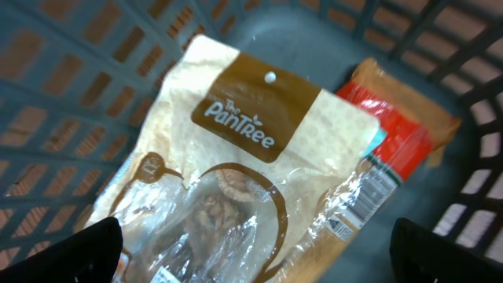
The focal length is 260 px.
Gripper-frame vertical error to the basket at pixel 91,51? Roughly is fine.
up by 6 cm

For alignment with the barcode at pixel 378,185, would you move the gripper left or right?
right

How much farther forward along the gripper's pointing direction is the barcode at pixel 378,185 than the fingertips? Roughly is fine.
9 cm

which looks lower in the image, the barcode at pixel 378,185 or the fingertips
the fingertips

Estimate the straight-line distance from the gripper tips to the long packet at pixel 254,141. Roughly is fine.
8 cm

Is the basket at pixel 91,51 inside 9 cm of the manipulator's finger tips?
nope

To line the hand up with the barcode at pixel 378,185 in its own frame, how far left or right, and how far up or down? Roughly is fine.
right by 10 cm; down by 4 cm

